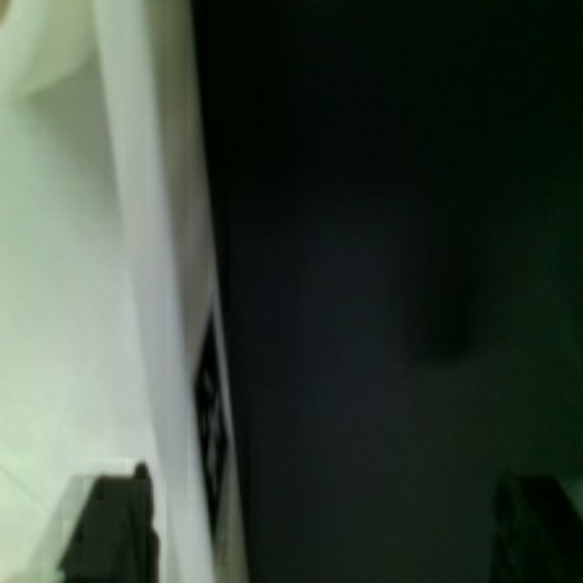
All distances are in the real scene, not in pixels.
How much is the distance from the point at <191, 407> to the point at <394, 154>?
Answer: Just about 5.2cm.
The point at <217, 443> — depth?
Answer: Around 8.6cm.
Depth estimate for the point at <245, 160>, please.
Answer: 8.8cm.
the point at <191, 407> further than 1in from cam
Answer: Yes
